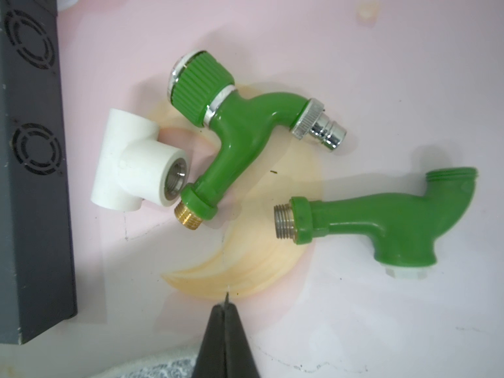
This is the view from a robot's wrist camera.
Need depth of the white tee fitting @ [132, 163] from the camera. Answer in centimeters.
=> 13.6 cm
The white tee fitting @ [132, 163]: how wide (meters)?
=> 0.059 m
